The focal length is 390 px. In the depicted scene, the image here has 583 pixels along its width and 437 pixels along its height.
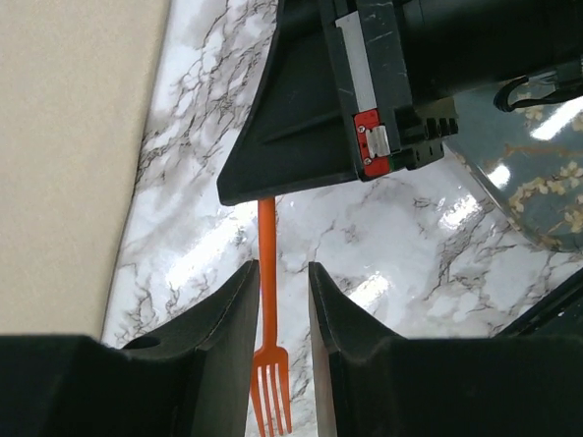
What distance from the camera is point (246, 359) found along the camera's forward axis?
115 mm

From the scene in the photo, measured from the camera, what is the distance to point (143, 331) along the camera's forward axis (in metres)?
0.349

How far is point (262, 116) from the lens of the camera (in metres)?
0.160

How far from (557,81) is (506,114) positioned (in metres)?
0.196

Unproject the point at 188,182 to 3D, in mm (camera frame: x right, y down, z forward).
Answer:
(-88, -31, 330)

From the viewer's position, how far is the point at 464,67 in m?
0.114

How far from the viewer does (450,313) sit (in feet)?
1.028

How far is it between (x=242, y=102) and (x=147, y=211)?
12.5 cm

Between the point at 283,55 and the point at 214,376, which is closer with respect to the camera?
the point at 214,376

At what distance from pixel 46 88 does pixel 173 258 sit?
0.183 m

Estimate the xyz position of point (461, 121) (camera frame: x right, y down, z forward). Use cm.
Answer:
(13.1, -7.5, 29.3)

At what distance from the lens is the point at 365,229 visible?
31.5cm

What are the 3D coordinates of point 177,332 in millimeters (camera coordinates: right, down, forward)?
(-24, 24, 81)

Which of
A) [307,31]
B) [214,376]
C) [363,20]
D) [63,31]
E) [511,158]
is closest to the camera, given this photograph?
[214,376]

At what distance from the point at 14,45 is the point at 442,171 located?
378 millimetres

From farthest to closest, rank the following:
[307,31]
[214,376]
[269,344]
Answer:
1. [269,344]
2. [307,31]
3. [214,376]

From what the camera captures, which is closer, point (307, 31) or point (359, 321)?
point (359, 321)

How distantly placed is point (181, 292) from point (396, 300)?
18.6 cm

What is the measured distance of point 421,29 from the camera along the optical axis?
0.359ft

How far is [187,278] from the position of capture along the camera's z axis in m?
0.339

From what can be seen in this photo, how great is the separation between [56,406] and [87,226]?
1.139 ft

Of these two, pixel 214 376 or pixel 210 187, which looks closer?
pixel 214 376

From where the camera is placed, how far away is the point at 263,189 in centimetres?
16.7
